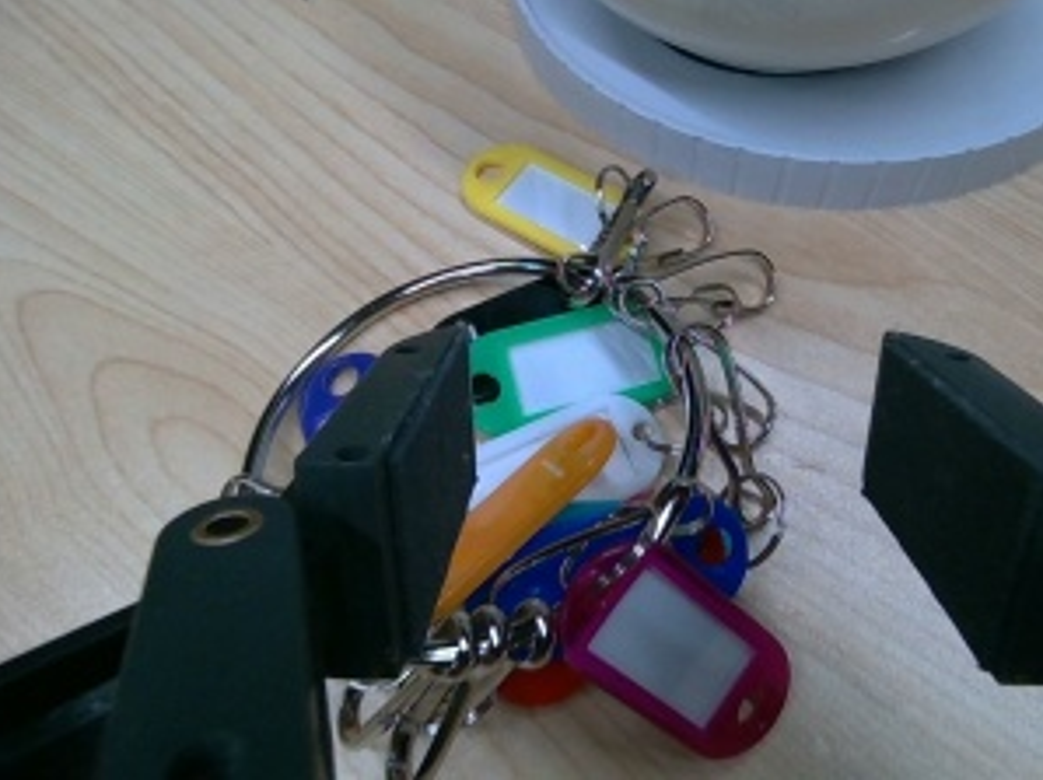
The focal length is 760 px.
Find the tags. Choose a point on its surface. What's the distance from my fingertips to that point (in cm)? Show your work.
Where the fingertips would meet: pixel (671, 404), depth ≈ 11.2 cm
Tags: pixel (579, 365), depth ≈ 15.2 cm
Forward = object depth − fingertip depth = 15.2 − 11.2 = 4.0 cm
Right of the fingertips ≈ -1.5 cm
Down from the fingertips ≈ -0.5 cm
Total distance = √(forward² + right² + down²) = √(4.0² + (-1.5)² + (-0.5)²) = 4.3 cm
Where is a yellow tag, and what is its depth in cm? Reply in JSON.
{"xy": [526, 187], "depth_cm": 18.1}
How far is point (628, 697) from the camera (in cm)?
11.0
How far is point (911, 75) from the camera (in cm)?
17.7
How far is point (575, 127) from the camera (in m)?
0.191
